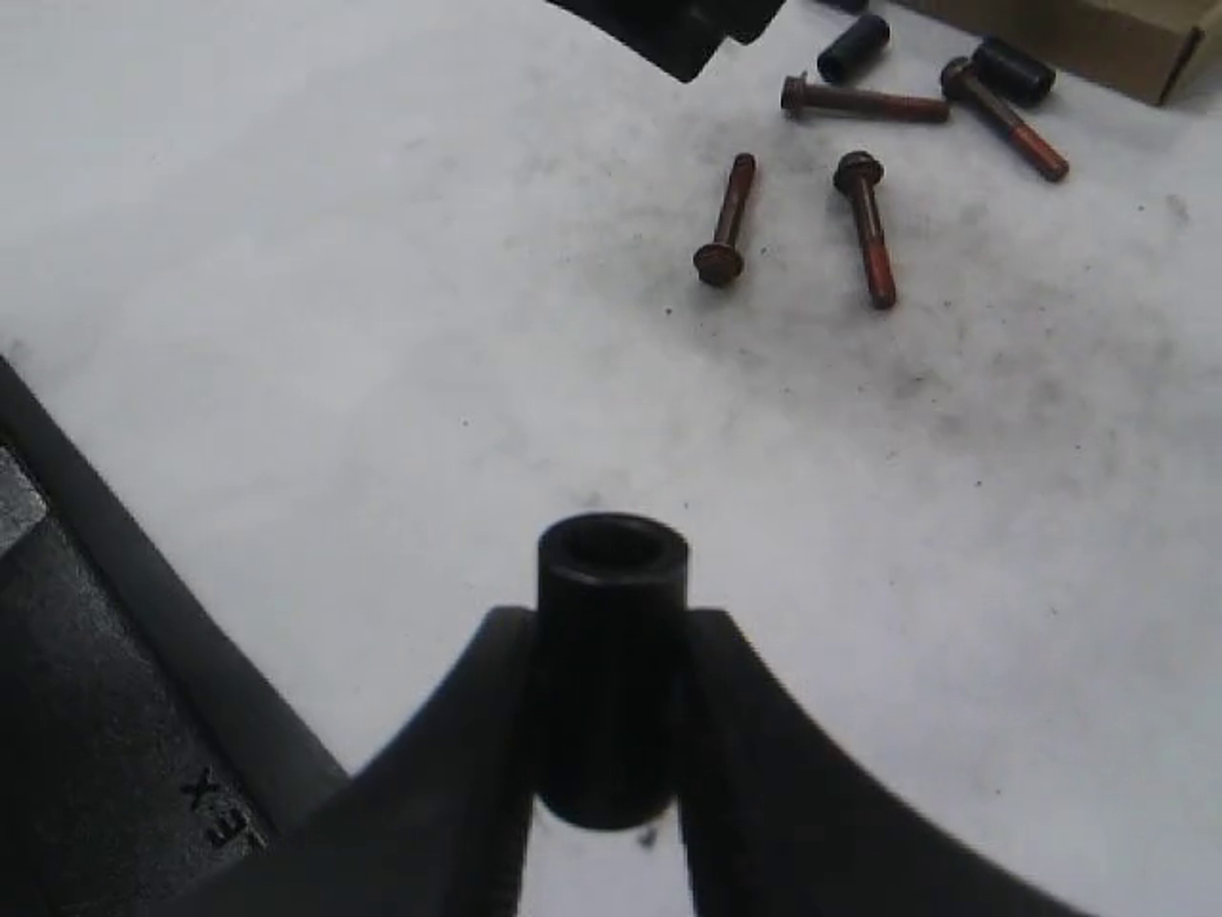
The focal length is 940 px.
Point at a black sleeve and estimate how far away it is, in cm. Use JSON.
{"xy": [611, 669], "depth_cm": 10.6}
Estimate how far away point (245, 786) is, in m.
0.31
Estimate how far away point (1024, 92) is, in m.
0.42
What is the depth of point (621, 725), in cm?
10.8
